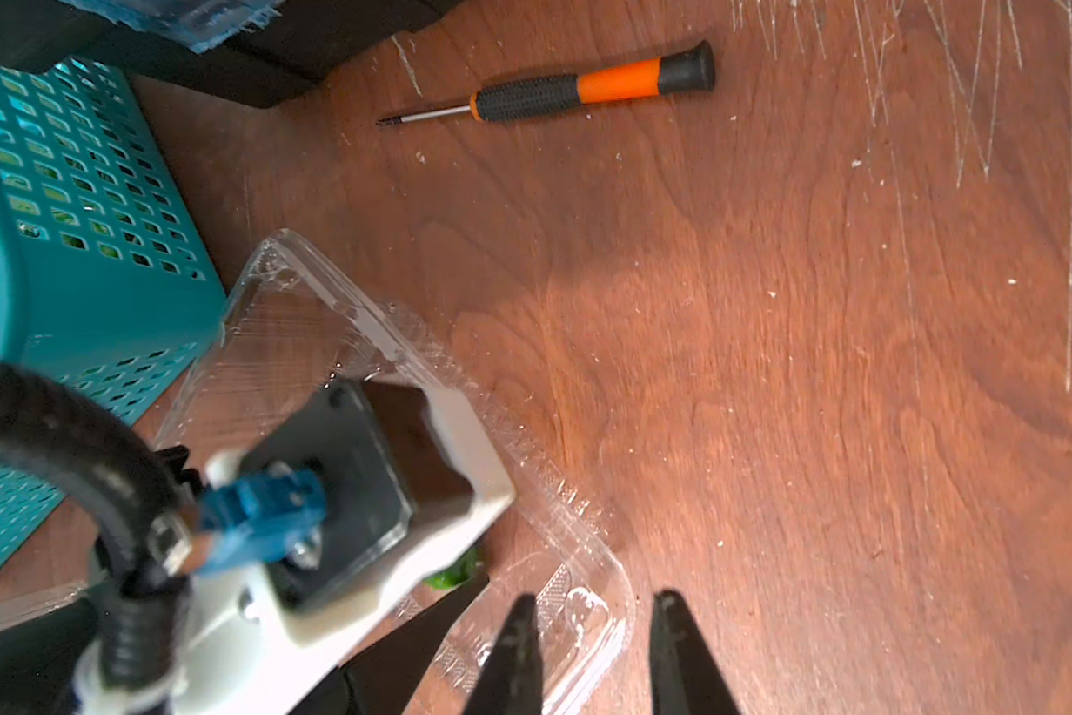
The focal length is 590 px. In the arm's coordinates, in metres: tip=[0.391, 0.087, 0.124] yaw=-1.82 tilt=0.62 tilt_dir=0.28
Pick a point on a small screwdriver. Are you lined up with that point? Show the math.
Small screwdriver: at (582, 92)
Spot straight below the gripper: (725, 480)
Offset right in the image: about -0.050 m
Offset up in the image: about 0.128 m
Image right, in the arm's axes = (cos(yaw), sin(yaw)) = (cos(-1.82), sin(-1.82)) = (-0.247, -0.969)
Image up, in the arm's axes = (-sin(yaw), cos(yaw)) = (0.969, -0.247)
Move = offset right * image right + offset up * image up = -0.050 * (-0.247, -0.969) + 0.128 * (0.969, -0.247) = (0.136, 0.017) m
Goal = tip + move = (0.391, 0.087) + (0.136, 0.017) = (0.527, 0.104) m
Length of the move = sqrt(0.136^2 + 0.017^2) = 0.137 m
Lined up (within 0.02 m)? 0.137 >= 0.02, so no
